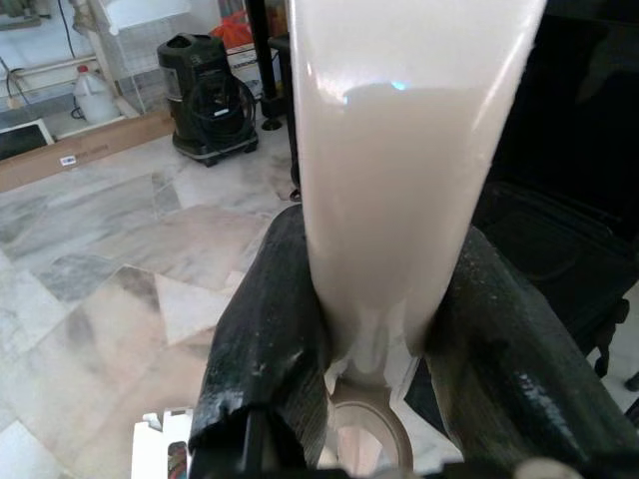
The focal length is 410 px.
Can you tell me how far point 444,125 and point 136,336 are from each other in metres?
1.058

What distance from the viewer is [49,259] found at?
3.960 feet

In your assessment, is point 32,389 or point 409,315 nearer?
point 409,315

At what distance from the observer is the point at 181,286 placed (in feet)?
3.586

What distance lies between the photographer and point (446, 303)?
0.215 ft

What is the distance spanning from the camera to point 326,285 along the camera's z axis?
6.2cm

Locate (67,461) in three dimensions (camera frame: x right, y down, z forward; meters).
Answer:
(-0.495, 0.442, 0.792)

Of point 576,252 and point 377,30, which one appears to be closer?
point 377,30

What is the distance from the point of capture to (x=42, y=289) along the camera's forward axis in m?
1.120

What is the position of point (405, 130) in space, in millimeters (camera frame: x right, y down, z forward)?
(16, -19, 75)

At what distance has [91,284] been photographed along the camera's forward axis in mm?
1119

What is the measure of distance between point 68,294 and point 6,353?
0.620ft

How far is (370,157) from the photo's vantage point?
0.078 m

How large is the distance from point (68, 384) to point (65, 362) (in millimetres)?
63

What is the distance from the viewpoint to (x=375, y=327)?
65mm

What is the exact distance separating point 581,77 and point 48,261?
146.6 centimetres

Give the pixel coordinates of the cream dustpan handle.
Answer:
(394,171)

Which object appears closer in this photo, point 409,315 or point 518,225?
point 409,315
